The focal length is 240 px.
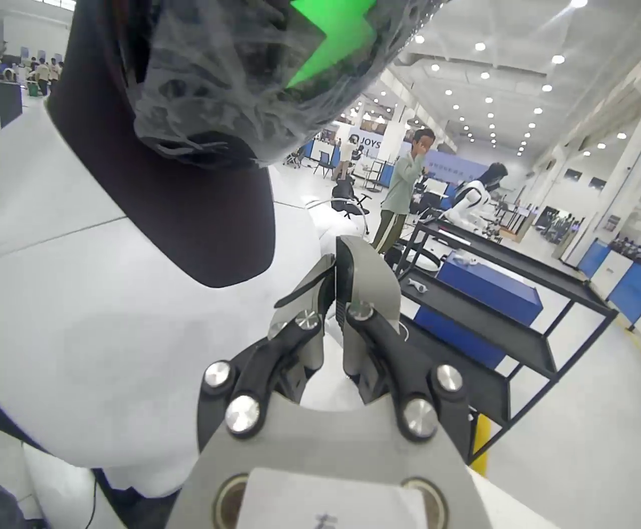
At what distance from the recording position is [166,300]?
14.0 centimetres

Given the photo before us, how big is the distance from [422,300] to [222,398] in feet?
4.338

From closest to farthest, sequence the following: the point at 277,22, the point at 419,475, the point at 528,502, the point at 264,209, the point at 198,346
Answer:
the point at 419,475, the point at 277,22, the point at 198,346, the point at 264,209, the point at 528,502

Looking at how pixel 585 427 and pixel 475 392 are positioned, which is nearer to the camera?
pixel 475 392

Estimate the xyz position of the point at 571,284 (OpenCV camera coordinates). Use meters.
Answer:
(1.019, 0.129, 0.975)

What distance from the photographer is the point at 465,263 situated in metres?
1.877

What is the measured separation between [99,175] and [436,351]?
5.455 feet

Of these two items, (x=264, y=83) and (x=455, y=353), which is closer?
(x=264, y=83)

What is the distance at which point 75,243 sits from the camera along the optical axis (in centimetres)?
11.4

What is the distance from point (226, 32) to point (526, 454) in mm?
2425

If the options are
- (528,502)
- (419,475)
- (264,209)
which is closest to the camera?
(419,475)

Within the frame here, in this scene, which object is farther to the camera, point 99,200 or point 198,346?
point 198,346

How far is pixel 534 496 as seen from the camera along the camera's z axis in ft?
4.117

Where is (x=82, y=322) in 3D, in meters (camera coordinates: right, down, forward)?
(-0.132, 0.036, 0.115)

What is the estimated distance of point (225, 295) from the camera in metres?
0.167

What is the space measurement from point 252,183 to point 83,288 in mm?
118

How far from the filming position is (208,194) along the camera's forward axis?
5.79 inches

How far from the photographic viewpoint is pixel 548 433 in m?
1.689

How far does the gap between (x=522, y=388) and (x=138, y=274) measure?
9.460 ft

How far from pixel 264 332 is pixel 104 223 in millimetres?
130

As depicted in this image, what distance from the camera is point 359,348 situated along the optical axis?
0.089 meters

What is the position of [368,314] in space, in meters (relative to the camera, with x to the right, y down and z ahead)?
(0.014, 0.022, 0.086)

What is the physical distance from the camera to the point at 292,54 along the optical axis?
90mm
